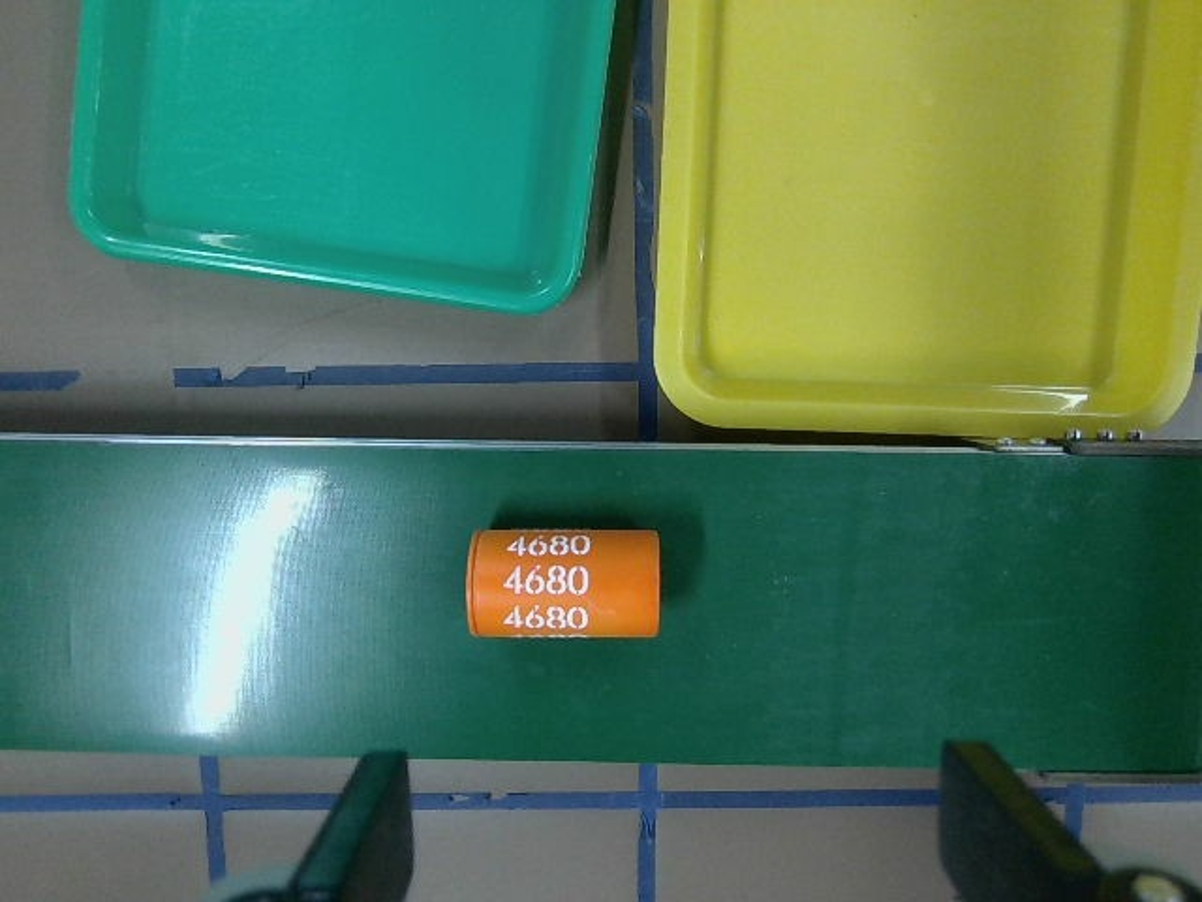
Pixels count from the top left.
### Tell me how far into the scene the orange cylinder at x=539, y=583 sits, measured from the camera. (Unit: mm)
About 365 millimeters.

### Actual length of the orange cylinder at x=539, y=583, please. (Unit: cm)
8.0 centimeters, roughly.

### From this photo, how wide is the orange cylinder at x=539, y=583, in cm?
I'd say 4.4 centimeters.

